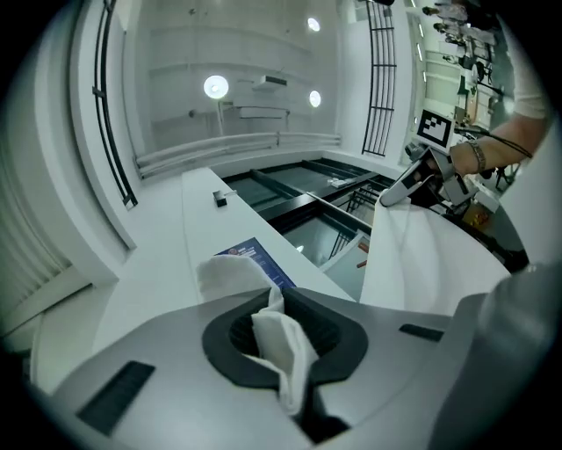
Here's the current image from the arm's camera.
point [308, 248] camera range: 49.3 in.
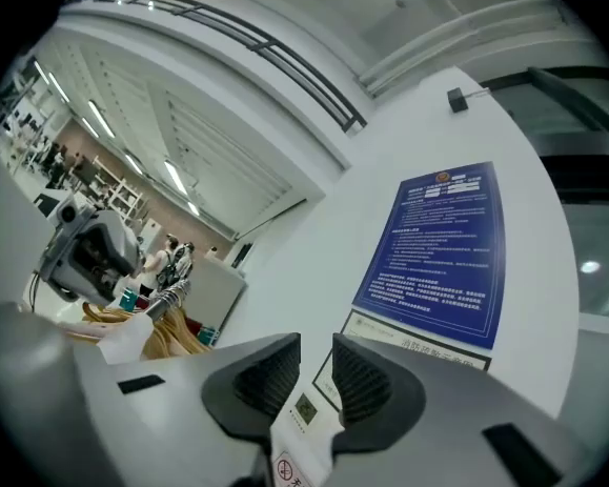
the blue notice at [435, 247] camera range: 10.9 in.
